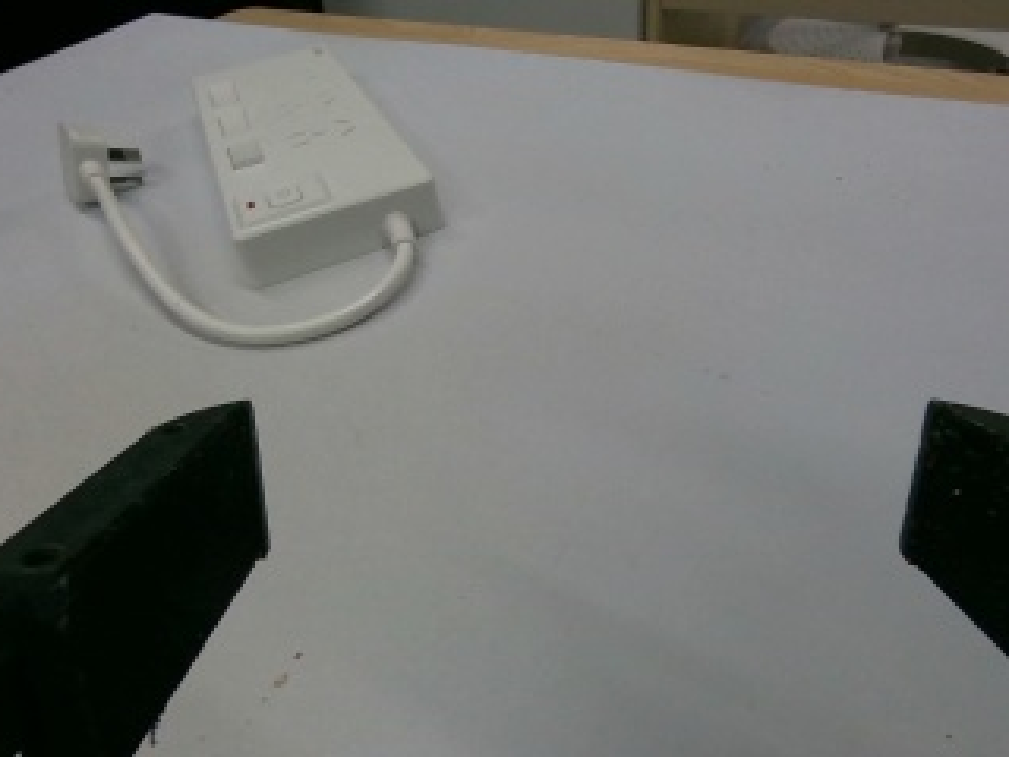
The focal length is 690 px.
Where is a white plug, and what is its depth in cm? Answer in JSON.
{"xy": [86, 149], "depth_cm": 33.9}
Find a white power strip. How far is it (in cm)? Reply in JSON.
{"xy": [316, 168], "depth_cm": 30.5}
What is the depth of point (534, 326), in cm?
24.9
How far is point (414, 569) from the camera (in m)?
0.181
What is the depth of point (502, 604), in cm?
17.1
